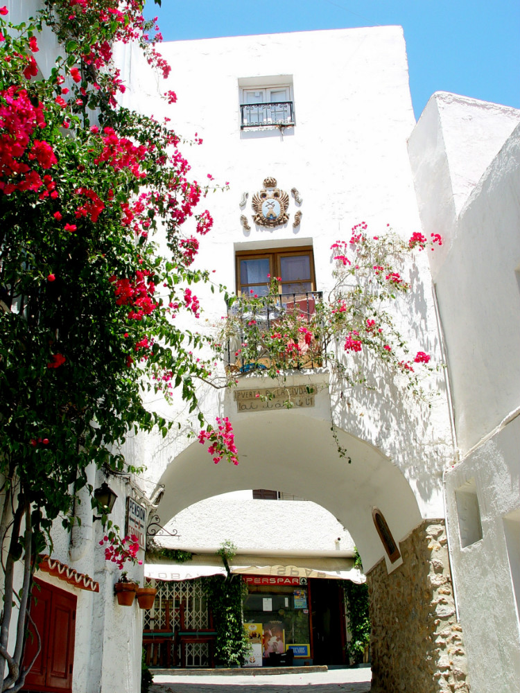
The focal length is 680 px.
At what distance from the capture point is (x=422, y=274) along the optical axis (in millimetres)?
8242

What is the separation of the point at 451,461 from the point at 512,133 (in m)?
3.38

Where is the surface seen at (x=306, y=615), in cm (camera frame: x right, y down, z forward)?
(111, 639, 1627)

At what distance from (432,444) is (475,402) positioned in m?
0.72

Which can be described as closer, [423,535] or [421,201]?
[423,535]

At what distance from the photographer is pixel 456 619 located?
262 inches

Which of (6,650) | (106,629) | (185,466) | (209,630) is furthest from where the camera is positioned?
(209,630)

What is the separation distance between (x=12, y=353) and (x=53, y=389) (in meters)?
0.35

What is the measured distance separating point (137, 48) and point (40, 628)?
7.62 meters

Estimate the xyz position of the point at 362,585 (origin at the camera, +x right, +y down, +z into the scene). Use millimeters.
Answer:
(2391, 5563, 15875)

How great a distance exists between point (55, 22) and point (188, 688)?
30.7 feet

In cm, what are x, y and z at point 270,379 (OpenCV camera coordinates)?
(12, 37, 762)

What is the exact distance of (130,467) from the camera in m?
6.25

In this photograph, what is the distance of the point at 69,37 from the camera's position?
624 cm

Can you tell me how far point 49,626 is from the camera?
16.7 ft

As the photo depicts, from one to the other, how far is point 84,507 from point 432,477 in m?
3.71

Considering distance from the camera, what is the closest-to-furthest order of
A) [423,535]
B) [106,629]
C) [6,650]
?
[6,650] → [106,629] → [423,535]

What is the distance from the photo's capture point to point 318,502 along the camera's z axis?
10883 millimetres

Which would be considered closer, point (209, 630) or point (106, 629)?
point (106, 629)

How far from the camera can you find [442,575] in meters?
6.86

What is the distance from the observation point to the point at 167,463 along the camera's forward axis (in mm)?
7688

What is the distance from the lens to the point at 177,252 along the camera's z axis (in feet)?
21.6

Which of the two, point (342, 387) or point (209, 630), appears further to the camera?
point (209, 630)
